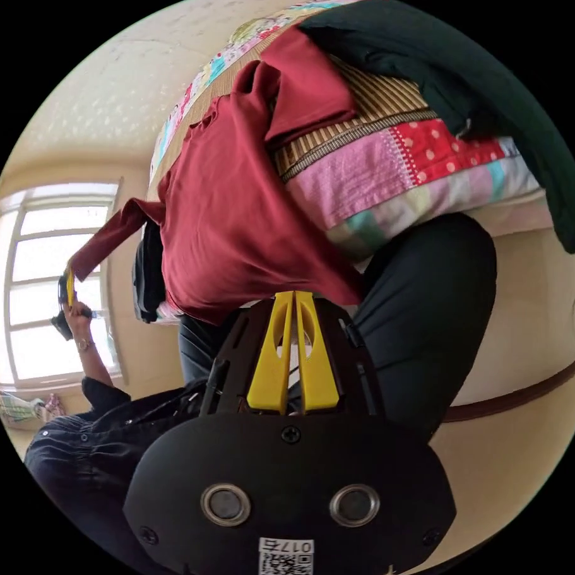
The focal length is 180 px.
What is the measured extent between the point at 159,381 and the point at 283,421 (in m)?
1.873

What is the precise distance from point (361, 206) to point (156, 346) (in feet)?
5.900

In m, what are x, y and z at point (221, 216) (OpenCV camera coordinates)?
(-0.102, -0.110, 0.253)

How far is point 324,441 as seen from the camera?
3.9cm

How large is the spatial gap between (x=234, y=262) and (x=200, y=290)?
0.507 feet

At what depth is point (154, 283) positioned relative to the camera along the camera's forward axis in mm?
531

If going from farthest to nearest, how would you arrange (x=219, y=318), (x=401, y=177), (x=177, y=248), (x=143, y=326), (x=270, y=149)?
(x=143, y=326), (x=219, y=318), (x=177, y=248), (x=270, y=149), (x=401, y=177)

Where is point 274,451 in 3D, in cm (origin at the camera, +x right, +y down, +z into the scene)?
(-0.4, 4.6, 3.7)

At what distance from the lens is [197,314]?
478 millimetres

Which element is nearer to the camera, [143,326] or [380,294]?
[380,294]

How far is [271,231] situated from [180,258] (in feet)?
0.869

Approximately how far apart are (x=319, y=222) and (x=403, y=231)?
4.45 inches

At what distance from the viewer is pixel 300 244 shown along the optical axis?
0.206 m

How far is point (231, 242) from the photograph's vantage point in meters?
0.244

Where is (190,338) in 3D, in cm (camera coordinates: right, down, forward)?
(-31.1, 15.8, 50.0)

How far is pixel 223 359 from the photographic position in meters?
0.072

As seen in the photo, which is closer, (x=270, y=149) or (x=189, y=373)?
(x=270, y=149)

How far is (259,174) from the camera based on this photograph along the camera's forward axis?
19.0 cm

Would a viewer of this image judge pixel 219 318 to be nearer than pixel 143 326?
Yes

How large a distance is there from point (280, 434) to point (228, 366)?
0.127ft

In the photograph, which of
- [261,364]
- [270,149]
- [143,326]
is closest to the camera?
[261,364]

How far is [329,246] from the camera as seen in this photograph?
211 millimetres

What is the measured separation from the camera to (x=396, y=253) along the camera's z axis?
7.91 inches
